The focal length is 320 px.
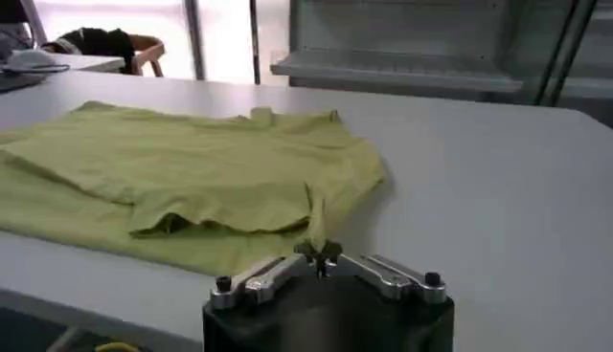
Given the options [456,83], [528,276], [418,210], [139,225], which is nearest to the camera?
[528,276]

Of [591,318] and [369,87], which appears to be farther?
[369,87]

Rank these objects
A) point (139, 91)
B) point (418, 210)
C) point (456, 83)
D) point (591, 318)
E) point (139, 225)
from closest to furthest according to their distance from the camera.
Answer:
point (591, 318)
point (139, 225)
point (418, 210)
point (139, 91)
point (456, 83)

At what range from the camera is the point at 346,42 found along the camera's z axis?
57.77 inches

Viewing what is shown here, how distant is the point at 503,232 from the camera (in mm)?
279

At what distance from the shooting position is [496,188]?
1.125 feet

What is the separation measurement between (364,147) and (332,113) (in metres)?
0.12

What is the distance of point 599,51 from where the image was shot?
1229mm

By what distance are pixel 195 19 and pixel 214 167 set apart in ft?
5.98

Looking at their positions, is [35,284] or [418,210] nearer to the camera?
[35,284]

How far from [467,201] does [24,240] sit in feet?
1.32

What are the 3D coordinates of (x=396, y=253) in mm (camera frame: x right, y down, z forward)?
(69, 57, 253)

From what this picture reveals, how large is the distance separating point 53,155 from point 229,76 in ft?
5.54

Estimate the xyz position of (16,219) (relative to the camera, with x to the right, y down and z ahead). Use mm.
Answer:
(-262, 33, 281)

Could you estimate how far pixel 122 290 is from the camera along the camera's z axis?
21.8 centimetres

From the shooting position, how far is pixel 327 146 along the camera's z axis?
41.4 cm

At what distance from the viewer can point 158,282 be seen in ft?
0.74

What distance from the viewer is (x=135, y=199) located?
29.5cm

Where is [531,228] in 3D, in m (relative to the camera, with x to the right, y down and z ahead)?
(0.200, 0.042, 0.285)

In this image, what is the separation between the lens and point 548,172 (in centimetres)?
37.8

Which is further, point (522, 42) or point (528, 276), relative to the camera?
point (522, 42)

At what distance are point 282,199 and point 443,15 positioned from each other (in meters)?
1.38

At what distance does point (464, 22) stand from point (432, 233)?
1.37 m
